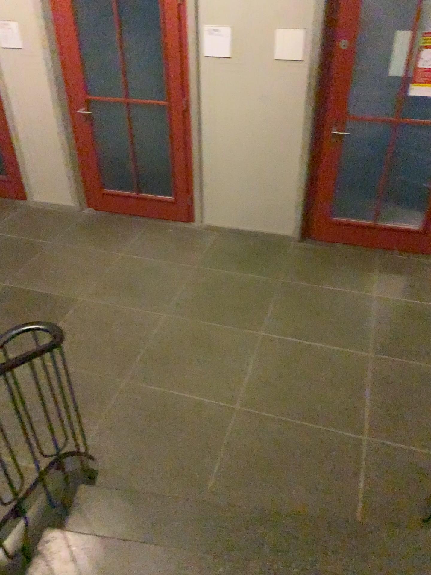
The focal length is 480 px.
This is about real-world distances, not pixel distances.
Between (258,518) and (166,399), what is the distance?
95cm

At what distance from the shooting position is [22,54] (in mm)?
4109

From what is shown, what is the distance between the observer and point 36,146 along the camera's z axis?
460cm

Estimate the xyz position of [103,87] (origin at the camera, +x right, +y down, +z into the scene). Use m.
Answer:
(-0.97, -1.69, 4.16)

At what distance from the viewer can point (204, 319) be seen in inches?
138

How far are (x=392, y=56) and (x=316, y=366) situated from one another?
2.26m

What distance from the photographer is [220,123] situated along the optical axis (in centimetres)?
397

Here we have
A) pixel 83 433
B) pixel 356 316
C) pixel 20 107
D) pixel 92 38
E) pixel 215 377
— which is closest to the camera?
pixel 83 433

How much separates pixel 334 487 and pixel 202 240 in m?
2.56

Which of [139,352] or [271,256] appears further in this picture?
[271,256]

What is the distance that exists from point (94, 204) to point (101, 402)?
2501 millimetres

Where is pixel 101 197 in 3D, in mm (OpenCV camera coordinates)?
(-1139, -839, 4785)

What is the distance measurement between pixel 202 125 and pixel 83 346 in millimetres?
2066

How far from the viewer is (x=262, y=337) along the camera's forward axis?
131 inches

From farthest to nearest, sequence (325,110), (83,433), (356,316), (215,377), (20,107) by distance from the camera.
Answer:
(20,107), (325,110), (356,316), (215,377), (83,433)

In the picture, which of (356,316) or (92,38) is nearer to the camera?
(356,316)

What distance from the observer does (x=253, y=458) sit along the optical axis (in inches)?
100

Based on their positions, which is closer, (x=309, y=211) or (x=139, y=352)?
(x=139, y=352)

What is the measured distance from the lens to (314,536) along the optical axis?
6.77 ft

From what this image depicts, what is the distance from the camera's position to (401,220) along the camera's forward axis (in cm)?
402

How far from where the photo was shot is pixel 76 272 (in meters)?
4.04

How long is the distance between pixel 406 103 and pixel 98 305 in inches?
108

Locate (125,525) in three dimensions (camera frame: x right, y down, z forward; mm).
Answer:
(-382, 1049, 2049)
